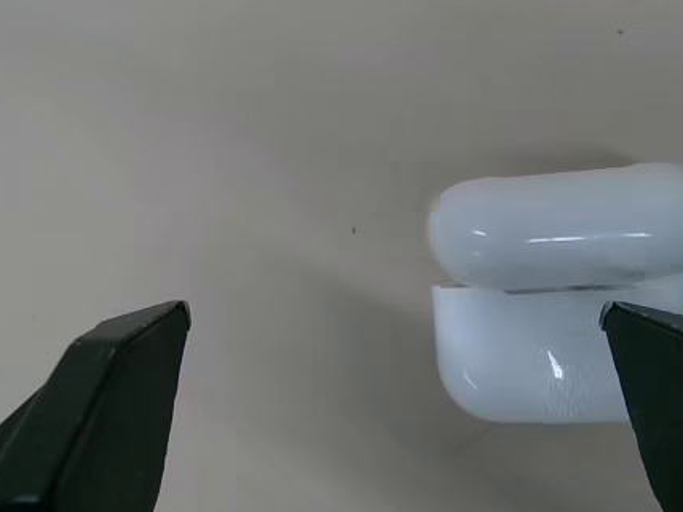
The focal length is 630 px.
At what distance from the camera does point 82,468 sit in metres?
0.062

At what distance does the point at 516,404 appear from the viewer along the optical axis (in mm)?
116

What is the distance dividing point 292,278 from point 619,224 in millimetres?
68

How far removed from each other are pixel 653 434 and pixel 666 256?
0.034m

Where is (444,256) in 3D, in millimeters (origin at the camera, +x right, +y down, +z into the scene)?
(19, 0, 117)

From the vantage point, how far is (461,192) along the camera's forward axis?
0.378 ft

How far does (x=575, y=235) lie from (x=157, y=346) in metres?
0.070

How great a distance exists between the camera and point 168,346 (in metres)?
0.092

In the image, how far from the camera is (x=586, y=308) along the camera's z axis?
11.4 cm

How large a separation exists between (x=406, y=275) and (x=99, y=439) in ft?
0.268

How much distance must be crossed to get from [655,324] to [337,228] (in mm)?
70

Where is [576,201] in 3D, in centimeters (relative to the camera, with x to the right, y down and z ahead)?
(4.0, -0.9, 10.8)

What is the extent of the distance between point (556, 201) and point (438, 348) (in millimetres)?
37

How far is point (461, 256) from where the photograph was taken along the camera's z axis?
0.114 m

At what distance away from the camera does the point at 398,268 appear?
5.34 inches

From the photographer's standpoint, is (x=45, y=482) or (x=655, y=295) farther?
(x=655, y=295)

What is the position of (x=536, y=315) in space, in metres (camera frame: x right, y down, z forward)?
(0.036, 0.011, 0.116)

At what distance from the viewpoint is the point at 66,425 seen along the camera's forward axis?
0.063 meters

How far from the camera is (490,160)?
0.429 ft

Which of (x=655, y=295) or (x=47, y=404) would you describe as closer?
(x=47, y=404)
